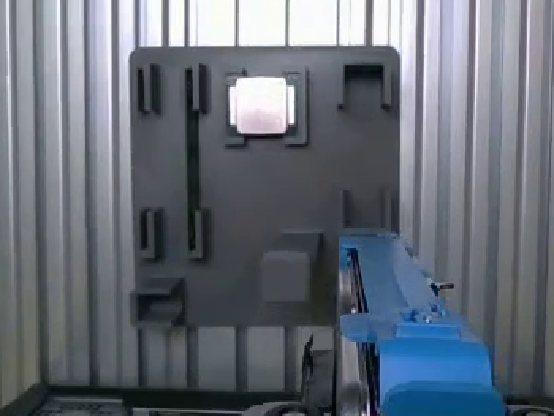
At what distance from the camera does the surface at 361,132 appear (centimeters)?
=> Around 47.4 cm.
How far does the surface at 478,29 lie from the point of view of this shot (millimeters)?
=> I'd say 470 mm.
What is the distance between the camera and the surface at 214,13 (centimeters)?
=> 48.6 cm.
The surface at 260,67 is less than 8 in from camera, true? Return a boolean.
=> false
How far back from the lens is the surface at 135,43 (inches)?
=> 19.4 in from the camera.
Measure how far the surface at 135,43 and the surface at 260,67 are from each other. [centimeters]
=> Around 10.0 cm.
